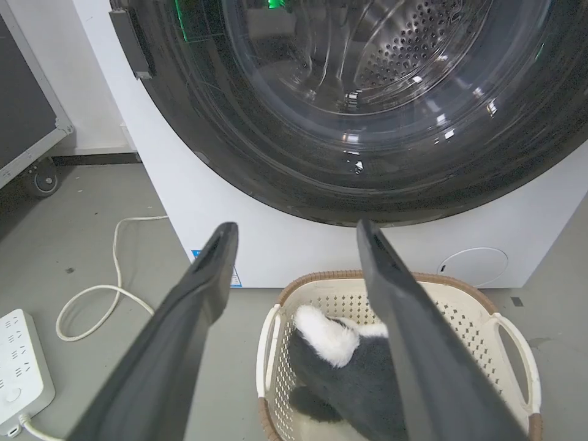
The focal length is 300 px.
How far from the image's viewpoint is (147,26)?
0.267 metres

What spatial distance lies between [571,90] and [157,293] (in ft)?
2.379

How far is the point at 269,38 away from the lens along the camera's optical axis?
318mm

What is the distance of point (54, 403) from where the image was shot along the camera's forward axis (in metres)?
0.500

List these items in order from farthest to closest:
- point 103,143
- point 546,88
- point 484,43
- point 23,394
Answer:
point 103,143 > point 23,394 > point 484,43 > point 546,88

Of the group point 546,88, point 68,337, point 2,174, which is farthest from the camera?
point 2,174

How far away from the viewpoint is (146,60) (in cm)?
27.9

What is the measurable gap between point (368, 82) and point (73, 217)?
36.34 inches

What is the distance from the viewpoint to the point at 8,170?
805 millimetres

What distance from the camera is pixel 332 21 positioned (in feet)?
1.022

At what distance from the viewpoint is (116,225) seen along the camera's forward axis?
32.44 inches

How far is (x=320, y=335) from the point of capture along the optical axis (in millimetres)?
389

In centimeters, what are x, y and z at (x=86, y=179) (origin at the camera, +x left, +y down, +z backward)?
(71.7, -14.2, -103.4)

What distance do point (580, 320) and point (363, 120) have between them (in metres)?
0.536

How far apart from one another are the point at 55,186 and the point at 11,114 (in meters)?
0.261

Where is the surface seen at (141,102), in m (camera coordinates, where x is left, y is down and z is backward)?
(0.177, -0.137, -0.345)

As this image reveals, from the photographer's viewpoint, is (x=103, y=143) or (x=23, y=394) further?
(x=103, y=143)

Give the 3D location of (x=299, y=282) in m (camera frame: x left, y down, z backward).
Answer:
(-0.006, 0.090, -0.431)

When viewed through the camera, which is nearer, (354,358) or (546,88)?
(546,88)

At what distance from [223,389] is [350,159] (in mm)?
412

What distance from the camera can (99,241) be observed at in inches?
31.08

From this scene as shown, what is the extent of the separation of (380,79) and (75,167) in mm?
1196
